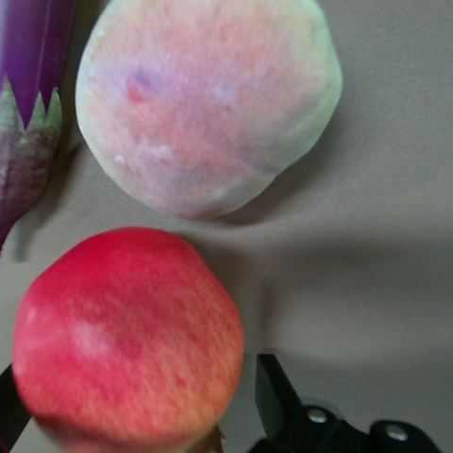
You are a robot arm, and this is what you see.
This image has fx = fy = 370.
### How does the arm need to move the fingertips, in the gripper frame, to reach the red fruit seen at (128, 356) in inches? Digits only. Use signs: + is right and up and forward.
+0, +1, -2

